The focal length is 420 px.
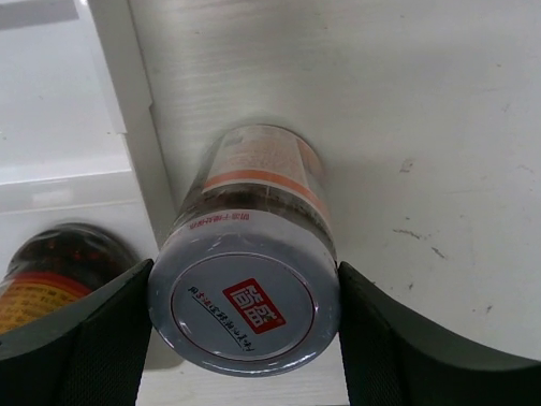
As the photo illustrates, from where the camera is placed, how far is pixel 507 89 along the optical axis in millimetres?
187

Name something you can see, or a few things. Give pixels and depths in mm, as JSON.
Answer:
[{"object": "short silver-capped jar", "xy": [262, 180], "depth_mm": 140}, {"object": "white tray", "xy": [122, 100], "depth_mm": 157}]

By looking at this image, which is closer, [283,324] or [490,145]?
[283,324]

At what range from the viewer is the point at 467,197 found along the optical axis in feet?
0.696

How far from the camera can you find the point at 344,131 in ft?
0.651

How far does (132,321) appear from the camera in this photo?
11.9cm

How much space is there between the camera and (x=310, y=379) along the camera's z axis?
281 mm

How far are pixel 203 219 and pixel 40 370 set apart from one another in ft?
0.199

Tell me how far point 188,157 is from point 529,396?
182mm

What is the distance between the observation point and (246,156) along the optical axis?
160mm

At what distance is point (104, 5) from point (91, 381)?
0.126m

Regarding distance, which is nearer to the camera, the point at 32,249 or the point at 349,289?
the point at 349,289

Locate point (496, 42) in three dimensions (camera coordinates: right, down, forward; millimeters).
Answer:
(94, -67, 178)

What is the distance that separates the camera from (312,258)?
12.0cm

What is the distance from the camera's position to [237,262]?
11.8 cm

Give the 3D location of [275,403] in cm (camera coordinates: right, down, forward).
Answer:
(0.3, 14.4, 29.5)

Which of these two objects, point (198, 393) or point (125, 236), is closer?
point (125, 236)

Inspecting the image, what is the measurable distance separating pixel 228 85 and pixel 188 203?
7.2 centimetres
